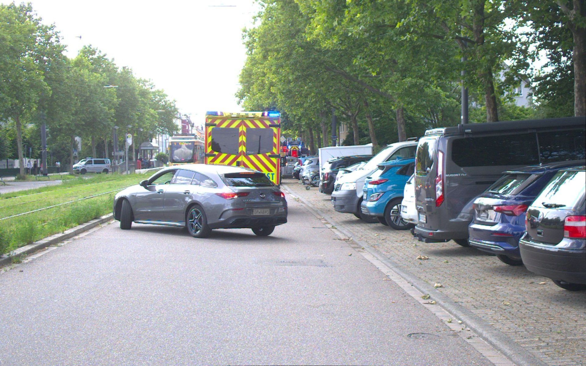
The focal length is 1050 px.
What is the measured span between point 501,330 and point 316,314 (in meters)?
1.98

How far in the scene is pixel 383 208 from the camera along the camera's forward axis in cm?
2261

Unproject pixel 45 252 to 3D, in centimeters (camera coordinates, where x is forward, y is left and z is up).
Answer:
(1668, 391, -117)

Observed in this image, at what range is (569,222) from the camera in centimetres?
1039

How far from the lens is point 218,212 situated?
2026 cm

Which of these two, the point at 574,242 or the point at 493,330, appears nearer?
the point at 493,330

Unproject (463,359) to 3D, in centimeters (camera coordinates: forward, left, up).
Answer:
(833, -137, -143)

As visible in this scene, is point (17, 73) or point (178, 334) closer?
point (178, 334)

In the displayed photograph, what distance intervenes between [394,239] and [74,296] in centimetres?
974

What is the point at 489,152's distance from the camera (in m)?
16.2

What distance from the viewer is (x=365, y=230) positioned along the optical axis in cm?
2315

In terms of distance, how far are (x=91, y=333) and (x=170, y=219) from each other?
1232cm

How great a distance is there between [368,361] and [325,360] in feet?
1.12

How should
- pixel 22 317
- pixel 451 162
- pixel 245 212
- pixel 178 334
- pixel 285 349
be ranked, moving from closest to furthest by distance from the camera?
1. pixel 285 349
2. pixel 178 334
3. pixel 22 317
4. pixel 451 162
5. pixel 245 212

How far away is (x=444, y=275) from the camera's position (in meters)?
14.0

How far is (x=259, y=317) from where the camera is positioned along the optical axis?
10.4 m

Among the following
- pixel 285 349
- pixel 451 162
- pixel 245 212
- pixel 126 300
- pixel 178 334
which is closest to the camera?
pixel 285 349

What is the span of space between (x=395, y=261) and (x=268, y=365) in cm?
860

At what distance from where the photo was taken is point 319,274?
14.2 meters

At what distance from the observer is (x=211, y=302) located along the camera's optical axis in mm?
11245

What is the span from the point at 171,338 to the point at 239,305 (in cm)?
206

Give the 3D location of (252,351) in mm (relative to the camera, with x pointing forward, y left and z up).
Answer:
(8457, 311, -1382)

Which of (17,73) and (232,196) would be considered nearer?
(232,196)
